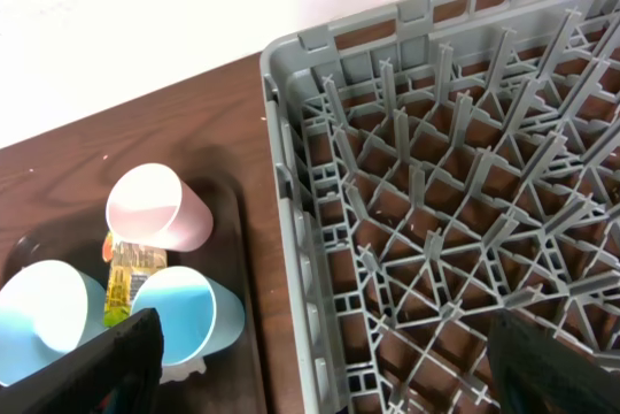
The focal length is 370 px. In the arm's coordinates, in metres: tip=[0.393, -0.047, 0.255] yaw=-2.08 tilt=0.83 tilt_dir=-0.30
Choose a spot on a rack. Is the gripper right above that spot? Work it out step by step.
Rack: at (485, 196)
Spot straight below the gripper: (394, 349)
Error right in the image ~ 0.090 m
Error up in the image ~ 0.132 m
Image right, in the arm's axes = (cos(yaw), sin(yaw)) = (cos(-2.08), sin(-2.08)) = (-0.487, -0.873)
Image up, in the arm's axes = (-sin(yaw), cos(yaw)) = (0.873, -0.487)
Move = error right * image right + error up * image up = 0.090 * (-0.487, -0.873) + 0.132 * (0.873, -0.487) = (0.071, -0.143) m
Goal = tip + move = (0.393, -0.047) + (0.071, -0.143) = (0.464, -0.190) m
Distance to move = sqrt(0.071**2 + (-0.143)**2) = 0.160 m
Lined up (within 0.02 m)? 0.160 >= 0.02, so no
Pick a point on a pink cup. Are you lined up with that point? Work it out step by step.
Pink cup: at (156, 207)
Spot straight below the gripper: (394, 349)
Error right in the image ~ -0.229 m
Error up in the image ~ 0.132 m
Image right, in the arm's axes = (cos(yaw), sin(yaw)) = (cos(-2.08), sin(-2.08)) = (-0.487, -0.873)
Image up, in the arm's axes = (-sin(yaw), cos(yaw)) = (0.873, -0.487)
Move = error right * image right + error up * image up = -0.229 * (-0.487, -0.873) + 0.132 * (0.873, -0.487) = (0.227, 0.136) m
Goal = tip + move = (0.393, -0.047) + (0.227, 0.136) = (0.620, 0.089) m
Distance to move = sqrt(0.227**2 + 0.136**2) = 0.265 m
Lined up (within 0.02 m)? 0.265 >= 0.02, so no
